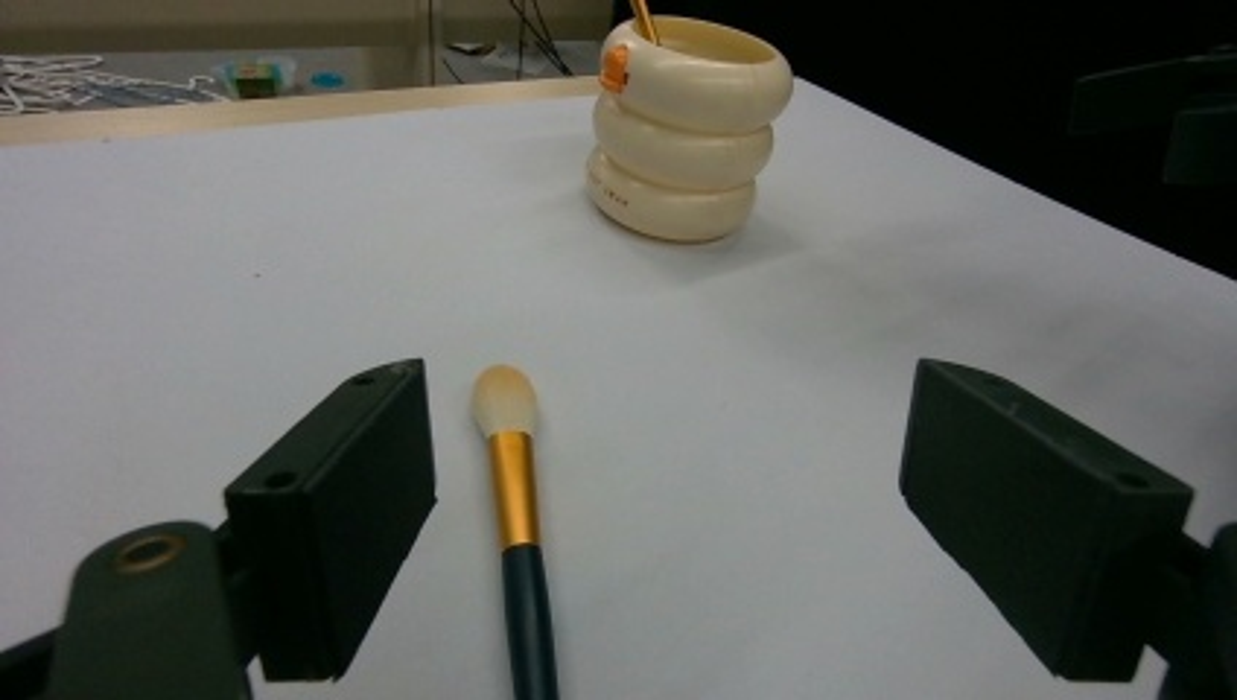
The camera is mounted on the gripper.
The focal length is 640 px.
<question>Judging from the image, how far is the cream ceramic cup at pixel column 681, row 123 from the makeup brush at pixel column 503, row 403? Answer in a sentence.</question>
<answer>As the crow flies, the cream ceramic cup at pixel column 681, row 123 to the makeup brush at pixel column 503, row 403 is 17.2 centimetres.</answer>
